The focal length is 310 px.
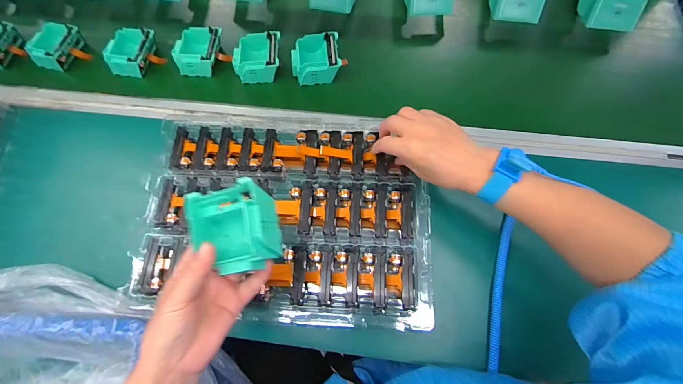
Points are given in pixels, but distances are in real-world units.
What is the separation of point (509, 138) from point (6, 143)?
83.2cm

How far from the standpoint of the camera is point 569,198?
0.29m

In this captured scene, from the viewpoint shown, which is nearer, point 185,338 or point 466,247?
point 185,338

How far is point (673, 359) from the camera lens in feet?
0.72

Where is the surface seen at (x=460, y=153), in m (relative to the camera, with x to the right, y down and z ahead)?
(0.131, -0.042, 0.339)

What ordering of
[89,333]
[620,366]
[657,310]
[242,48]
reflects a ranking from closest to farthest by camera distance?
[657,310] < [620,366] < [89,333] < [242,48]

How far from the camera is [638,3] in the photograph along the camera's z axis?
51.6 cm

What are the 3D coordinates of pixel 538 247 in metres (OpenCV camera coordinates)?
(0.250, 0.071, 0.390)

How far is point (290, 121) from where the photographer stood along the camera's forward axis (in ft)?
1.51

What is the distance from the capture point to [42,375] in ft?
1.54

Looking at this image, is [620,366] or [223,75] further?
[223,75]

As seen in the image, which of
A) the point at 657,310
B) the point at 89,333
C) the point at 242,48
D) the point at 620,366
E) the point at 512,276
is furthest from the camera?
the point at 242,48

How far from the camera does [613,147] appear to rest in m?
0.47

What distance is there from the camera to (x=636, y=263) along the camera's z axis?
0.862ft

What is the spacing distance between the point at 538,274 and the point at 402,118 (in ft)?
0.87

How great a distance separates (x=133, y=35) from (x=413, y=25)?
1.658ft

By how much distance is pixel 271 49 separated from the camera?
0.51m

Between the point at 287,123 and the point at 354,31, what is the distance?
256 millimetres

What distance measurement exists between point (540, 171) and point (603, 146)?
10.63 inches

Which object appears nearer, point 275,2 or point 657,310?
point 657,310

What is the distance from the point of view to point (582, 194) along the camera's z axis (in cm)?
28.9

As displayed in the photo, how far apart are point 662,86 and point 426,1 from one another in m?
0.47

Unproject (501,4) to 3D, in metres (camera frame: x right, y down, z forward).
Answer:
(0.281, -0.328, 0.538)
